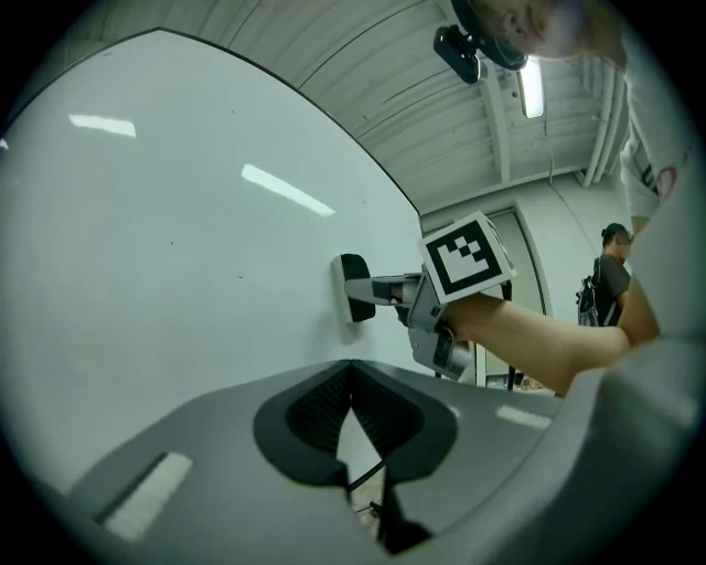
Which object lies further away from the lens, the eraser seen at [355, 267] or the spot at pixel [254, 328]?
the eraser seen at [355, 267]
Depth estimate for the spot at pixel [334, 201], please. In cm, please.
around 30.6 centimetres
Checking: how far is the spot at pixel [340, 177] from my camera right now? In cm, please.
around 33.8 centimetres
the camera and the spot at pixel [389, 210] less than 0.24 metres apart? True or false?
false
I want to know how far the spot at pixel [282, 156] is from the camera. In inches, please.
around 9.1 inches
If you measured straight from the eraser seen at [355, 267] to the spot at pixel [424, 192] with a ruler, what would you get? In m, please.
around 2.211 metres
